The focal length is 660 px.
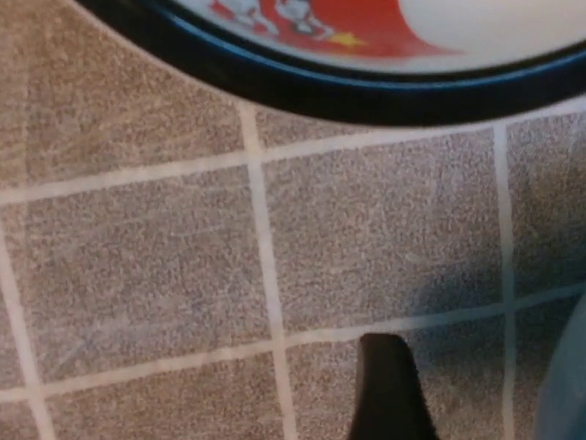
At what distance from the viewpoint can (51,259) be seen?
12.3 centimetres

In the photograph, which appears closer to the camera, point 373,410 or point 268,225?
point 373,410

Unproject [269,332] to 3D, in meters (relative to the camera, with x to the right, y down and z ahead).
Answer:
(-0.005, 0.023, 0.136)

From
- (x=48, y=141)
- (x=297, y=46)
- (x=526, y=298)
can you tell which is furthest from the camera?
(x=526, y=298)

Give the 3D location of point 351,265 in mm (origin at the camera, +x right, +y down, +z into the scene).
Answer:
(12, 9, 135)

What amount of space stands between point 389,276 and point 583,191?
4.4 cm

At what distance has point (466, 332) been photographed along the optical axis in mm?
144

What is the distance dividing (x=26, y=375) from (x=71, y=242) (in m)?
0.03

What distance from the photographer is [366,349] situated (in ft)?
0.36

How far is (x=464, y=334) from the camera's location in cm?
14.4

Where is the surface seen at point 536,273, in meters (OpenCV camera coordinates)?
(0.052, 0.011, 0.144)

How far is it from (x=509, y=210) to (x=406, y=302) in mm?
28

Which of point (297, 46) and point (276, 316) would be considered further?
point (276, 316)

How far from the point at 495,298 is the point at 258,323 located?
5.1 centimetres

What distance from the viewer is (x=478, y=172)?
135 millimetres

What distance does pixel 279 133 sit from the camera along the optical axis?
125 millimetres

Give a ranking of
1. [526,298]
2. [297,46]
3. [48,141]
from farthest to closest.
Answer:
[526,298] > [48,141] > [297,46]

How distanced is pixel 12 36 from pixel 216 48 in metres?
0.06

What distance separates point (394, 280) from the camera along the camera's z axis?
138 millimetres

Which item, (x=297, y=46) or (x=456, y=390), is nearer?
(x=297, y=46)

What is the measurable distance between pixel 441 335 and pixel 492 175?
0.04 meters

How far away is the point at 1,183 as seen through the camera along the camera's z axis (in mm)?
118

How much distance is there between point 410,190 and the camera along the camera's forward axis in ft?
0.44
